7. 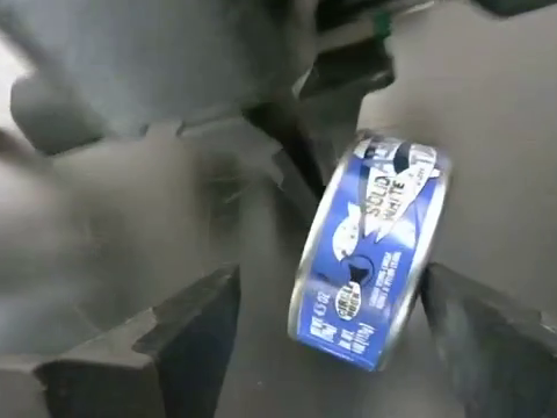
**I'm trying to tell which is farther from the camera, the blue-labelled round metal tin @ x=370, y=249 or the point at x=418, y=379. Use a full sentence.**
Depth comparison of the blue-labelled round metal tin @ x=370, y=249 and the point at x=418, y=379: the farther is the point at x=418, y=379.

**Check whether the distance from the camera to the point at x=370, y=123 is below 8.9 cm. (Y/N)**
N.

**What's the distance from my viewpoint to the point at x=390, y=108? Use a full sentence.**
In camera coordinates, the point at x=390, y=108 has a depth of 20.0 cm.

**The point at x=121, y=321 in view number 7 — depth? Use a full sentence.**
The estimated depth of the point at x=121, y=321 in view number 7 from the camera is 20.0 cm.

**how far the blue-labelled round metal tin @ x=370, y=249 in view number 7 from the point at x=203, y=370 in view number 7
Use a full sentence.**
The distance separating the blue-labelled round metal tin @ x=370, y=249 in view number 7 and the point at x=203, y=370 in view number 7 is roughly 5.2 cm.

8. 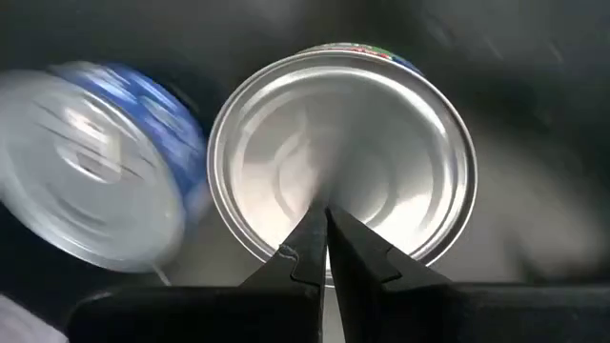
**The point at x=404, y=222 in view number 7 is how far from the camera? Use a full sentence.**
Looking through the camera, the point at x=404, y=222 in view number 7 is about 10.0 cm away.

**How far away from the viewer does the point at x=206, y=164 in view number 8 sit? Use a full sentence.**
Looking through the camera, the point at x=206, y=164 in view number 8 is about 12.3 cm away.

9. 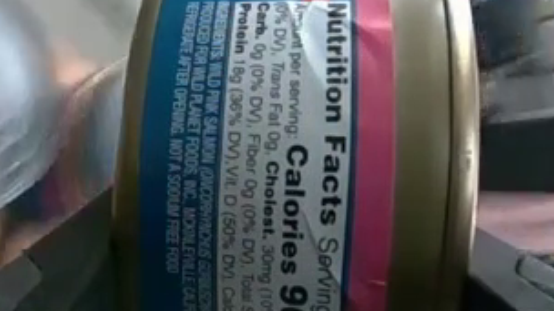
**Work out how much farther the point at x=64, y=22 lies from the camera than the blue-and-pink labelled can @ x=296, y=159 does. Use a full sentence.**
The extra depth of the point at x=64, y=22 over the blue-and-pink labelled can @ x=296, y=159 is 168.2 cm.

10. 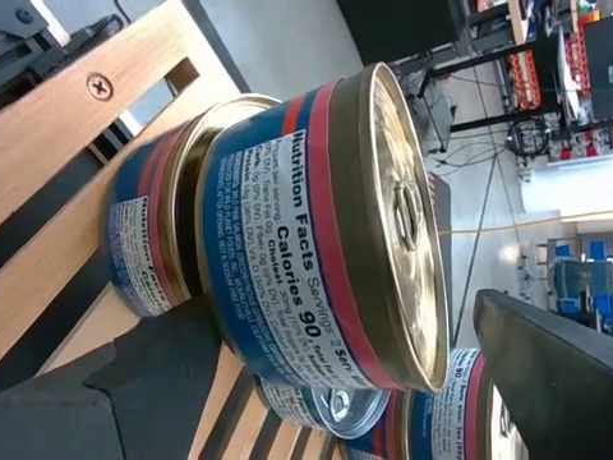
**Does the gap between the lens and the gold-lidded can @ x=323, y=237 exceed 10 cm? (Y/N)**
N.

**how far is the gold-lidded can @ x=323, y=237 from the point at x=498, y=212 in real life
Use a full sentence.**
The direct distance between the point at x=498, y=212 and the gold-lidded can @ x=323, y=237 works out to 497.0 cm.

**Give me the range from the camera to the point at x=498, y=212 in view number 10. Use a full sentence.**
The estimated depth of the point at x=498, y=212 in view number 10 from the camera is 456.5 cm.

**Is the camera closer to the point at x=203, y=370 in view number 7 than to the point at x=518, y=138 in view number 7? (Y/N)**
Y.

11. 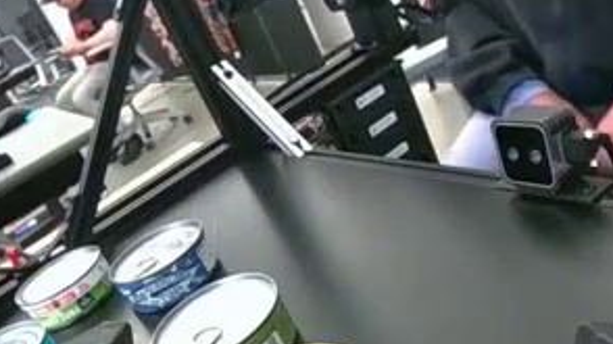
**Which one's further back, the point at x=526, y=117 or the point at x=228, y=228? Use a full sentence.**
Between the point at x=526, y=117 and the point at x=228, y=228, the one lying at greater depth is the point at x=228, y=228.

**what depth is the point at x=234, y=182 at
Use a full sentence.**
The distance from the camera to the point at x=234, y=182 is 69.1 cm.

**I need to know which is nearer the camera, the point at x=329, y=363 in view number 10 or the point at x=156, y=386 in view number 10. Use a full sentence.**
Looking at the point at x=329, y=363 in view number 10 and the point at x=156, y=386 in view number 10, the camera sits closer to the point at x=156, y=386 in view number 10.

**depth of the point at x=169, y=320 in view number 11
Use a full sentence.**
The depth of the point at x=169, y=320 in view number 11 is 41.5 cm.

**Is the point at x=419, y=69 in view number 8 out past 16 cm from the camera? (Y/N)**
N.

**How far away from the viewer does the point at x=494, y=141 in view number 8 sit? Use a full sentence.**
Along the camera's viewing axis, the point at x=494, y=141 in view number 8 is 10.7 cm out.

